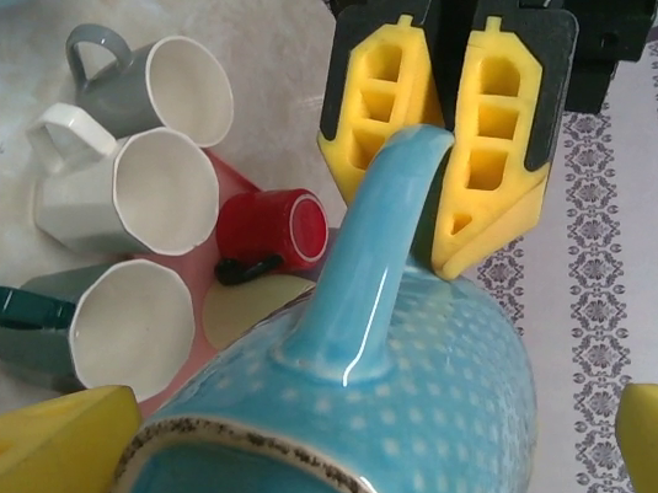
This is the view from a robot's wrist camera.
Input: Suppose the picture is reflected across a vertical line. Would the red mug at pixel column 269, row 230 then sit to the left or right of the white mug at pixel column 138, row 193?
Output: Left
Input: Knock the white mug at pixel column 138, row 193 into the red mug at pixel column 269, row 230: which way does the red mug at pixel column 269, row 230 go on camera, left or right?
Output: Right
